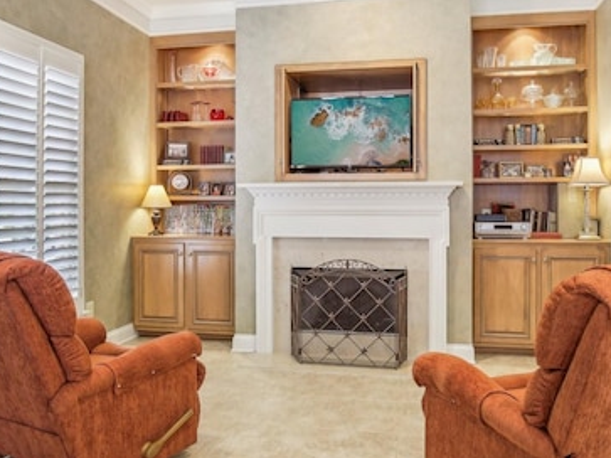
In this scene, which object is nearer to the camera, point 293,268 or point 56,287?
point 56,287

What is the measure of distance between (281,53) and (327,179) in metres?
1.08

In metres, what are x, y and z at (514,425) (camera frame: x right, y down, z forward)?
(0.62, 0.58, 1.63)

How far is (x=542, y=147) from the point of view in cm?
422

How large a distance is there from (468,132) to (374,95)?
88cm

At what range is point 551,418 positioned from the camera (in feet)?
5.06

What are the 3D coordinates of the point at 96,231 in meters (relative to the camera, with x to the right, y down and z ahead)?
(-1.61, 0.01, 4.29)

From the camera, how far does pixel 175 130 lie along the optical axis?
17.2ft

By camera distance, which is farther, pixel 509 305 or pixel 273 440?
pixel 509 305

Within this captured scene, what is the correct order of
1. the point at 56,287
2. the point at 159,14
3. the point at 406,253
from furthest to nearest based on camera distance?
the point at 159,14 > the point at 406,253 > the point at 56,287

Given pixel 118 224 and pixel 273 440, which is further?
pixel 118 224

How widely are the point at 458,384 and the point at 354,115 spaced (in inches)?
107

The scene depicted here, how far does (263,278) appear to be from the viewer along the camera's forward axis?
433 cm

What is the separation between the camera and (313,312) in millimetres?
4310

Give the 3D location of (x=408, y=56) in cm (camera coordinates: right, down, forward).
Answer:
(79, -132, 405)

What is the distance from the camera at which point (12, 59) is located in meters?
3.37

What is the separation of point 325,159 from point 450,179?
974mm

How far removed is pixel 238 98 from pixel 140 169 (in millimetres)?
1183

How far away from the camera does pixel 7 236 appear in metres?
3.39

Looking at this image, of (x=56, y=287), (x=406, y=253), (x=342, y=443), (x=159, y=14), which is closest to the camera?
(x=56, y=287)

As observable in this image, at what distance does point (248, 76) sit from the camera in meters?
4.33

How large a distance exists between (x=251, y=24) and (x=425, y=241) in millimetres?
2206

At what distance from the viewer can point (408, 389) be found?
139 inches
